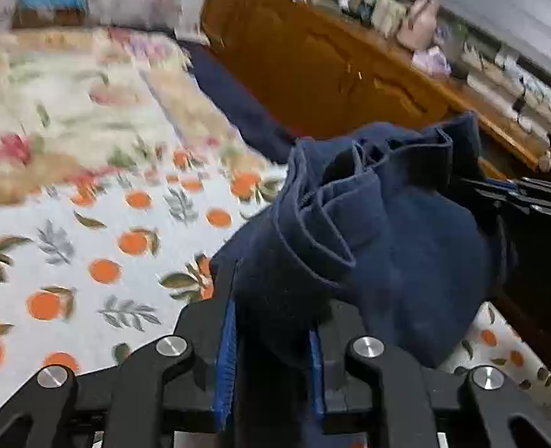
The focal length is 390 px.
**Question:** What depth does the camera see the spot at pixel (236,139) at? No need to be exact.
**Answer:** Its depth is about 0.92 meters.

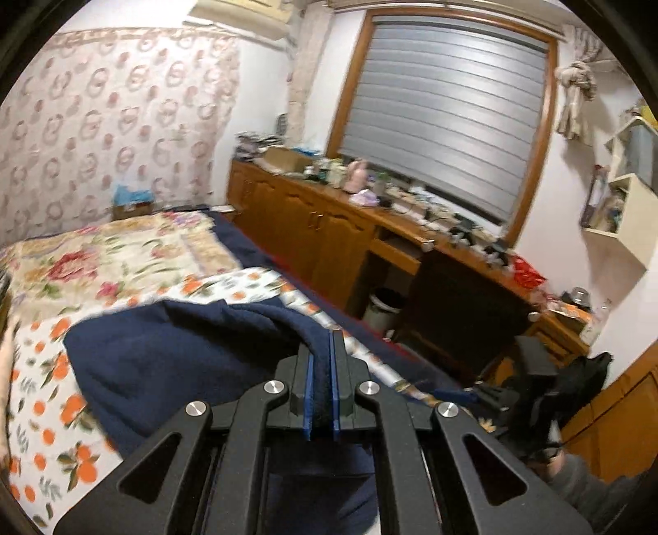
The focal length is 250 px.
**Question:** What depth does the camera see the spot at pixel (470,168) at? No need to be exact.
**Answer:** Its depth is about 1.21 meters.

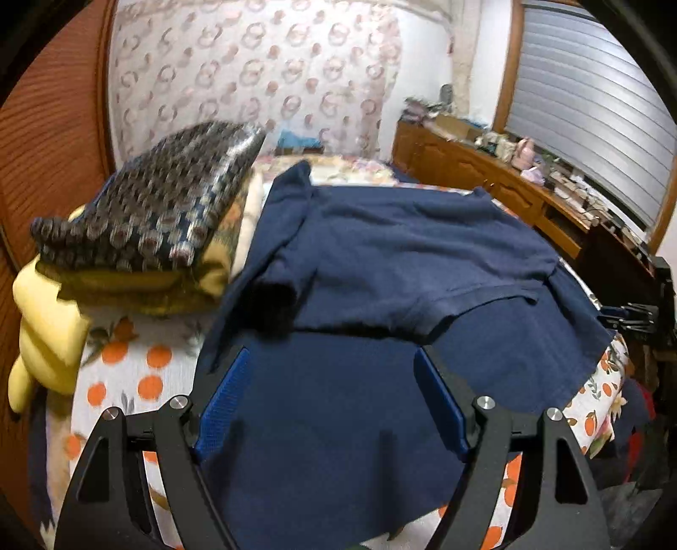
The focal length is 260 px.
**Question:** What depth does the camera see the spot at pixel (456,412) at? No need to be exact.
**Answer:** Its depth is about 0.07 meters.

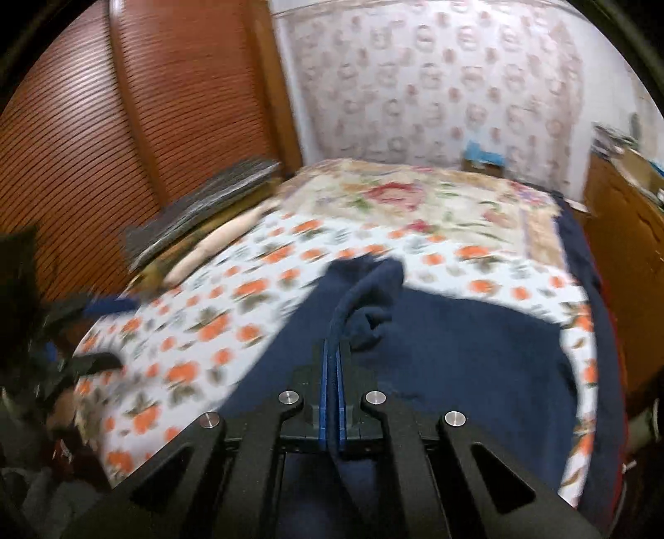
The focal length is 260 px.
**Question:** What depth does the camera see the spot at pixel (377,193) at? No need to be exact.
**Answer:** Its depth is about 1.01 meters.

